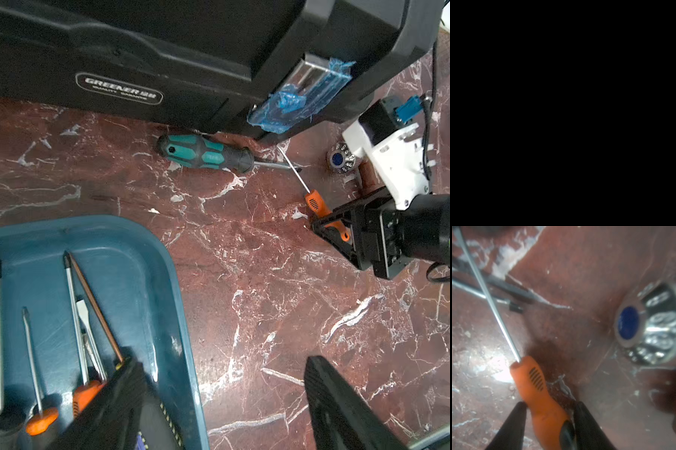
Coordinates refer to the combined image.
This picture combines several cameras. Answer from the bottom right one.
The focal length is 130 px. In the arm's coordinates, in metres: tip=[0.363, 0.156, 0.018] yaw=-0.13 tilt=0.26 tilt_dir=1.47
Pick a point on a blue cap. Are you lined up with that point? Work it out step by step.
Blue cap: pixel (628, 323)
Where the gripper would land: (550, 408)
Error right in the image ≈ 0.037 m
Error up in the image ≈ 0.062 m
Image right, in the arm's axes = (cos(yaw), sin(yaw)) = (cos(-0.13), sin(-0.13)) = (0.992, -0.130)
Image up, in the arm's axes = (-sin(yaw), cos(yaw)) = (0.130, 0.992)
Move = error right · image right + error up · image up = 0.037 · (0.992, -0.130) + 0.062 · (0.130, 0.992) = (0.045, 0.057) m
New position = tip + move = (0.363, 0.156) + (0.045, 0.057) = (0.408, 0.213) m
Length of the move = √(0.045² + 0.057²) = 0.073 m
Lined up (within 0.02 m)? 0.073 ≥ 0.02, so no
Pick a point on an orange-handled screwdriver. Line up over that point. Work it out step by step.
Orange-handled screwdriver: pixel (538, 386)
Where the gripper would land: (550, 408)
Error right in the image ≈ -0.008 m
Error up in the image ≈ 0.023 m
Image right, in the arm's axes = (cos(yaw), sin(yaw)) = (cos(-0.13), sin(-0.13)) = (0.992, -0.130)
Image up, in the arm's axes = (-sin(yaw), cos(yaw)) = (0.130, 0.992)
Move = error right · image right + error up · image up = -0.008 · (0.992, -0.130) + 0.023 · (0.130, 0.992) = (-0.005, 0.024) m
New position = tip + move = (0.363, 0.156) + (-0.005, 0.024) = (0.358, 0.180) m
Length of the move = √((-0.005)² + 0.024²) = 0.025 m
Lined up already (within 0.02 m)? 0.025 ≥ 0.02, so no
